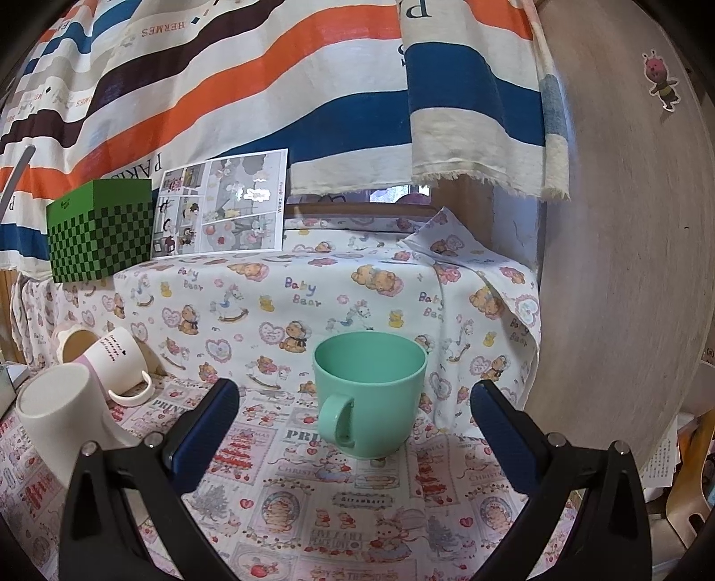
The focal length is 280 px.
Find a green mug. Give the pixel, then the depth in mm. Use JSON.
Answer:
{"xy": [371, 398], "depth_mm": 176}

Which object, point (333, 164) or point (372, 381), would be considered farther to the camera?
point (333, 164)

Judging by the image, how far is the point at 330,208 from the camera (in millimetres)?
369

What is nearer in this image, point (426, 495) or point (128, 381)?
point (426, 495)

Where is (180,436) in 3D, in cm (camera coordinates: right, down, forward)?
(-5.1, 4.0, 6.1)

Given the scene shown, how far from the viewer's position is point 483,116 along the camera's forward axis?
149mm

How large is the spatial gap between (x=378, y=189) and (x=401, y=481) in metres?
0.275

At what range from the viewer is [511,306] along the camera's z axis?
0.240 meters

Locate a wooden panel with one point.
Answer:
(626, 223)

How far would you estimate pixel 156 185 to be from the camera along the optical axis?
1.130 feet

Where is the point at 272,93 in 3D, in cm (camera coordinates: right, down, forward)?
(-11.9, -29.6, 29.7)

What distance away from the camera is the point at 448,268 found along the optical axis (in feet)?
0.839

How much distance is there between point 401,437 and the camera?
20.3 centimetres

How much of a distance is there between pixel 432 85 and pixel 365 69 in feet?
0.390

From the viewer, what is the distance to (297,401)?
28.5 centimetres

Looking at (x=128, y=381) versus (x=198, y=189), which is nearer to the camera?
(x=128, y=381)

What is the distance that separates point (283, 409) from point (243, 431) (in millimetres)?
52

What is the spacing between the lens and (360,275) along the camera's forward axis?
0.259 metres

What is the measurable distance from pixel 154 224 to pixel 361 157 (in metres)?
0.339
